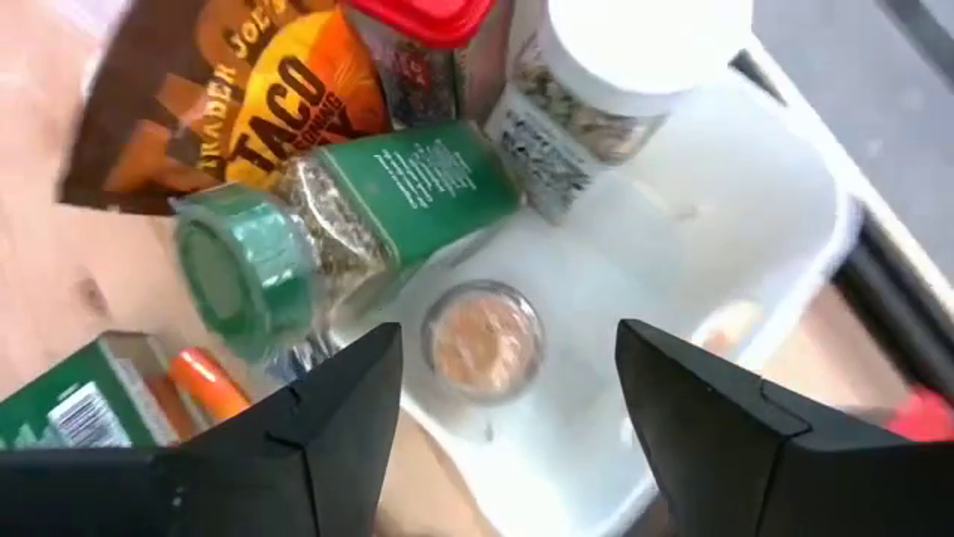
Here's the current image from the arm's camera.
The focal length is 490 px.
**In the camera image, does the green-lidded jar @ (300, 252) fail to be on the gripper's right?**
yes

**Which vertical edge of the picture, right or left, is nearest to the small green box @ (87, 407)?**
left

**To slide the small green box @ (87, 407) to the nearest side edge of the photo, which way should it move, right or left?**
left

